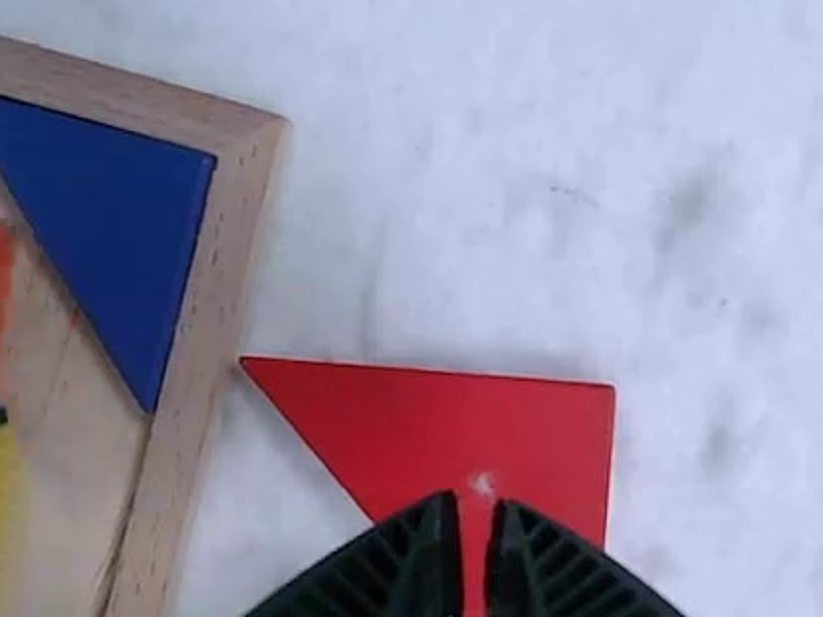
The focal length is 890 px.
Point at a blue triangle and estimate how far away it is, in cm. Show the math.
Location: (112, 199)
Edges: (47, 252), (205, 153)
Span in pixels = sqrt((205 - 47)**2 + (252 - 153)**2) = 186 px
Real span ~ 3.3 cm
Distance from the camera = focal length * real span / span in pixels = 890 * 3.3 / 186 = 15.8 cm
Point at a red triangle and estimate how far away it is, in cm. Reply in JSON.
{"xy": [397, 433], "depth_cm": 16.3}
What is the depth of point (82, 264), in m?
0.157
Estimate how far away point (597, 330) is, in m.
0.169
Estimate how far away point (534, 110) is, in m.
0.165
